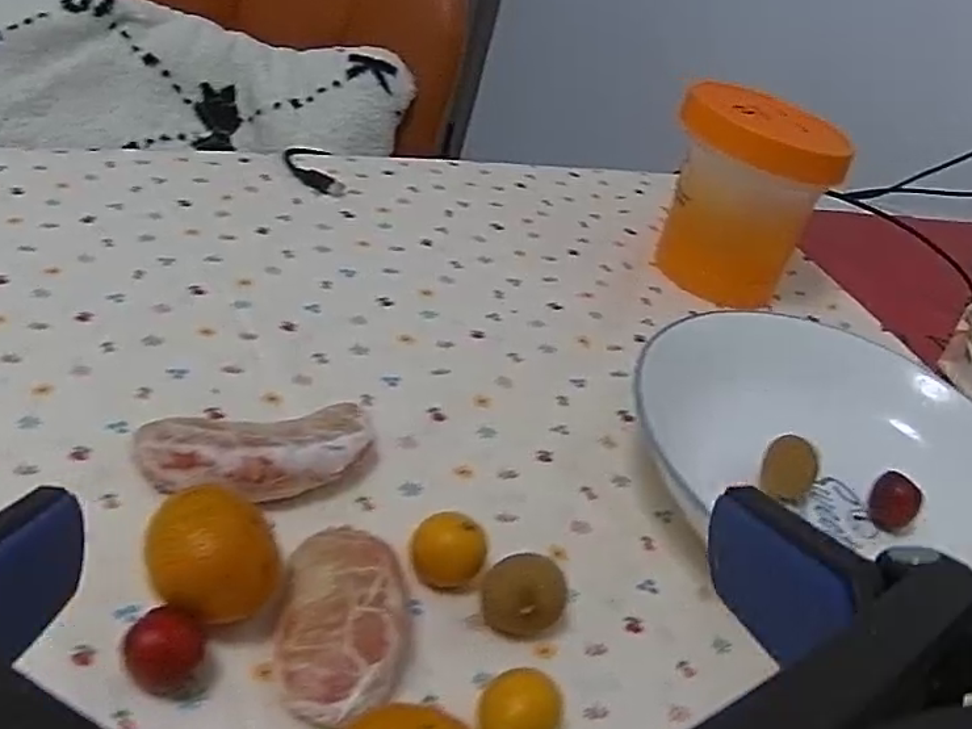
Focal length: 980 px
(1) is the red fruit at (166, 646) left or right of the white plate at (728, 385) in this picture?
Solution: left
(2) In the robot's view, is the larger orange at (210, 551) narrower than 0.09 metres?
Solution: Yes.
(3) If the orange-lidded container at (765, 160) were picked up and set down at the larger orange at (210, 551), which way would it have moved across the image: left or right?
Solution: left
(4) Thinking about the orange-lidded container at (765, 160), would the red fruit at (166, 646) need to go farther away from the camera or closer to the camera to end up in the same spot?
Solution: farther
(5) Is the larger orange at (210, 551) closer to the camera or farther from it than the white plate at (728, 385)?
Solution: closer
